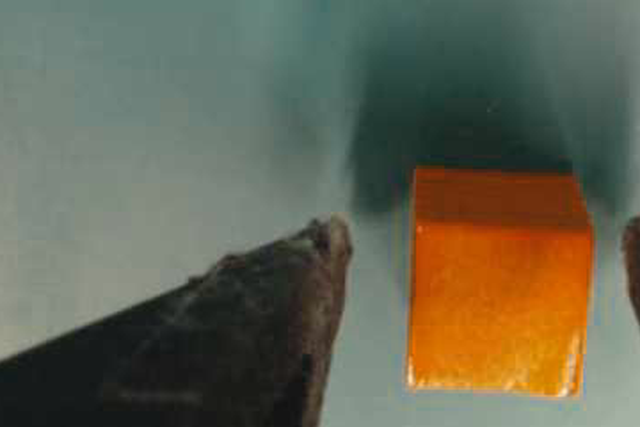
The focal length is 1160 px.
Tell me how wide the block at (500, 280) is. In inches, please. Around 1.0 in.
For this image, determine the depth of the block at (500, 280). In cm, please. Around 15.6 cm.
